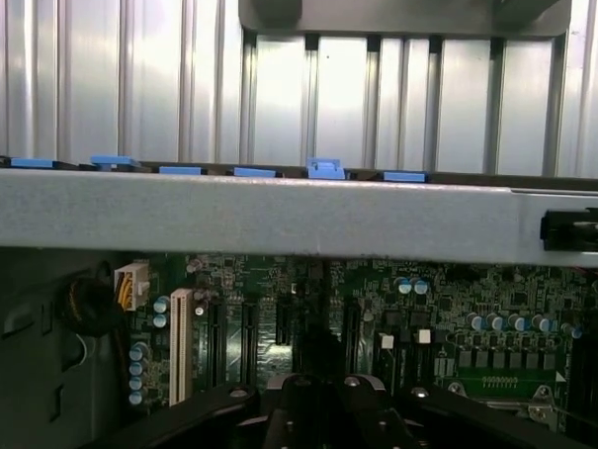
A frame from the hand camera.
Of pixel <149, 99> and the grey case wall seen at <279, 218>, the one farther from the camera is pixel <149, 99>.
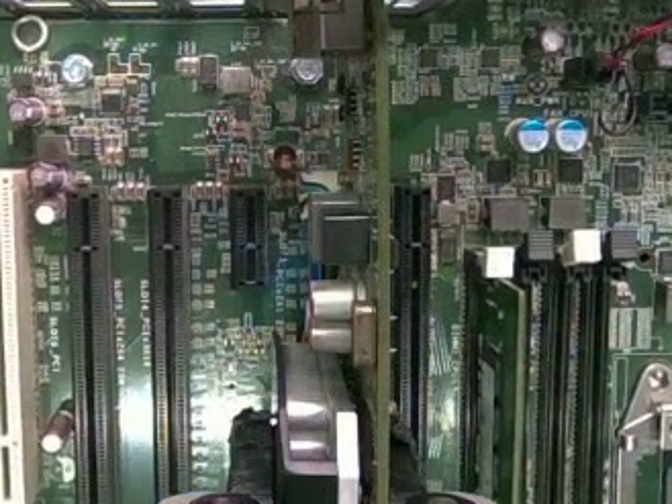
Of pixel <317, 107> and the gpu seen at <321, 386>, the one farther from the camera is pixel <317, 107>.
